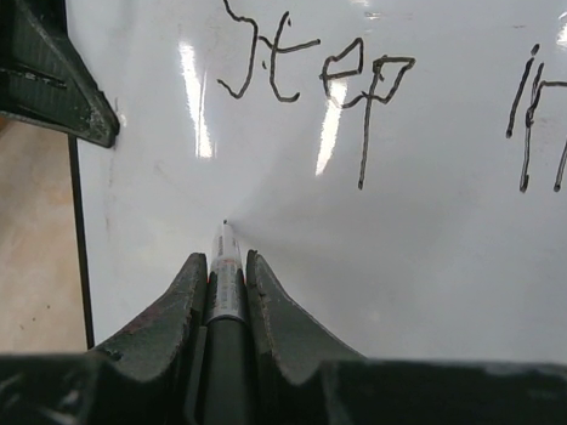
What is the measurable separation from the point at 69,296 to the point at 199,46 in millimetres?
263

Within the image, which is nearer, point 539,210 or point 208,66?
point 539,210

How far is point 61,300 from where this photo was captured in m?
0.377

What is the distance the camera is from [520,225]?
17.8 centimetres

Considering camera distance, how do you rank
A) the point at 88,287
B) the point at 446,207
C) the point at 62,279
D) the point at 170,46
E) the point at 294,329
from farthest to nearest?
the point at 62,279
the point at 88,287
the point at 170,46
the point at 446,207
the point at 294,329

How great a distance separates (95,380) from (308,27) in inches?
6.82

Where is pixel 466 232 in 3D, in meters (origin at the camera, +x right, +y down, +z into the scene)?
(0.069, 0.007, 0.186)

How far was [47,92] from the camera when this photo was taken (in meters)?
0.229

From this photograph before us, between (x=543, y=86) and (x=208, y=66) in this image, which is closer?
(x=543, y=86)

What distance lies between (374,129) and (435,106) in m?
0.023

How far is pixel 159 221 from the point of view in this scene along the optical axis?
9.40 inches

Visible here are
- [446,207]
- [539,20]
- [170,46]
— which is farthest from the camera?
[170,46]

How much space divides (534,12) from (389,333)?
13.2 cm

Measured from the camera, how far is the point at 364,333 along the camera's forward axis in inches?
8.38

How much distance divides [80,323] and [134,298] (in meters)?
0.137

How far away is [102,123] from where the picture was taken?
0.227m

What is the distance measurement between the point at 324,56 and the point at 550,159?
8.8cm

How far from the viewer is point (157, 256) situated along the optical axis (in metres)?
0.245

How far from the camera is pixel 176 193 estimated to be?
0.230 meters

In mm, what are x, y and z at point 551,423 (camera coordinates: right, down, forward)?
(18, 14, 33)

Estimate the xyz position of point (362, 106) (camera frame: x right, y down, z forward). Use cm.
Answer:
(3.0, -4.1, 18.7)

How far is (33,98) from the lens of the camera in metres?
0.231

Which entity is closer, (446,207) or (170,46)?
(446,207)
